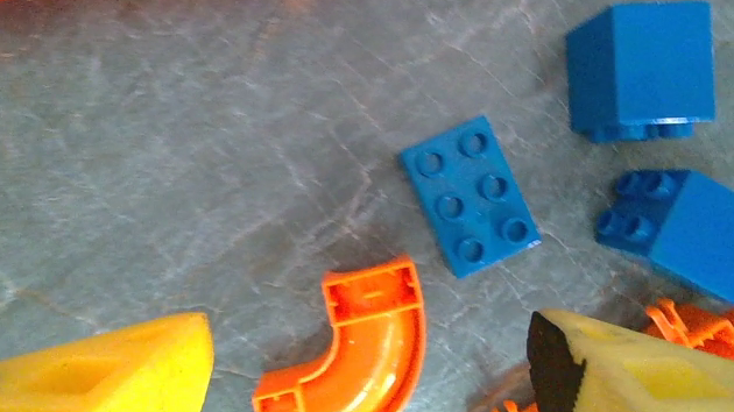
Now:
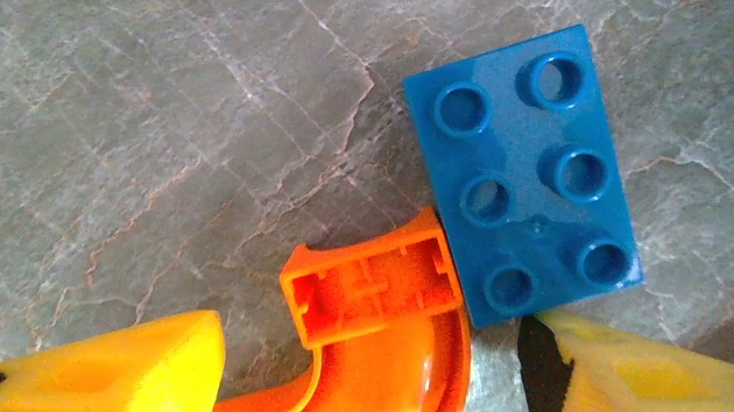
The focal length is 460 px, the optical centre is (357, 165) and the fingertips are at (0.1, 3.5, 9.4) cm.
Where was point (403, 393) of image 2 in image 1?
[385, 360]
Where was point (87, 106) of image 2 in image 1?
[201, 184]
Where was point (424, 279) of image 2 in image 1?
[401, 290]
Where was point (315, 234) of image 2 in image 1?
[331, 267]
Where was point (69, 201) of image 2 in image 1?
[180, 241]
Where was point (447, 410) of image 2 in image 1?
[412, 374]
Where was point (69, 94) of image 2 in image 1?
[190, 177]
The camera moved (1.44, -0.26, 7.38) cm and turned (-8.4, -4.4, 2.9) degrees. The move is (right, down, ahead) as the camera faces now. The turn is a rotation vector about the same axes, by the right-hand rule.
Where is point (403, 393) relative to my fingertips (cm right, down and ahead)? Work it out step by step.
Match in image 1: (385, 360)
Lens distortion: small
Corrected for the turn = (385, 360) rotated by (8.4, 4.4, -2.9) degrees = (426, 283)
Disparity in y = 283 - 393 = -110 px
Pixels from centre = 283 - 165 = 118 px
Depth = (focal length × move down - pixels from centre × move ahead) / disparity = (460 × (-0.26) - 118 × 7.38) / (-110) = (-119.6 - 870.84) / (-110) = -990.44 / (-110) = 9.0 cm
Right of the camera = (x - centre x) × depth / focal length = (403 - 357) × 9.0 / 460 = 0.9 cm
Down from the camera = (y - centre y) × depth / focal length = (393 - 165) × 9.0 / 460 = 4.5 cm
Offset = (right, down, depth) - fingertips = (0.9, 4.5, 9.0) - (0.1, 3.5, 9.4) = (0.8, 1.0, -0.4) cm
Between the fingers? yes
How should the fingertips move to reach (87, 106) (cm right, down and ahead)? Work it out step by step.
Match in image 1: (201, 184)
Lens distortion: small
Corrected for the turn = (201, 184) rotated by (8.4, 4.4, -2.9) degrees = (238, 124)
Disparity in x = 238 - 87 = 151 px
Pixels from centre = 238 - 357 = -119 px
Depth = (focal length × move right - pixels from centre × move ahead) / disparity = (460 × 1.44 - (-119) × 7.38) / 151 = (662.4 - (-878.22)) / 151 = 1540.62 / 151 = 10.2 cm
Right of the camera = (x - centre x) × depth / focal length = (87 - 357) × 10.2 / 460 = -6.0 cm
Down from the camera = (y - centre y) × depth / focal length = (106 - 165) × 10.2 / 460 = -1.3 cm
Offset = (right, down, depth) - fingertips = (-6.0, -1.3, 10.2) - (0.1, 3.5, 9.4) = (-6.1, -4.8, 0.8) cm
Between the fingers? no
